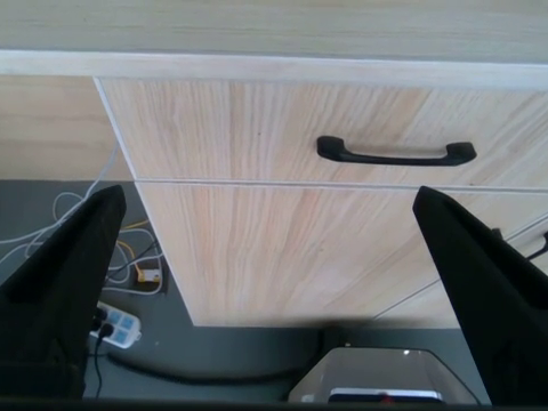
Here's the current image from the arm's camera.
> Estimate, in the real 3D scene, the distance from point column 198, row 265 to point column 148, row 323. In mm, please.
505 mm
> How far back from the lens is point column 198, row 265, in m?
0.537 m
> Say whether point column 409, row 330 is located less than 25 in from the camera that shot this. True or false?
false
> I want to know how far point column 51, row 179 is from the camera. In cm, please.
106.8 cm
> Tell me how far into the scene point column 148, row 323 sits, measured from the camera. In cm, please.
94.2 cm
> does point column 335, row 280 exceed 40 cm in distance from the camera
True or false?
true
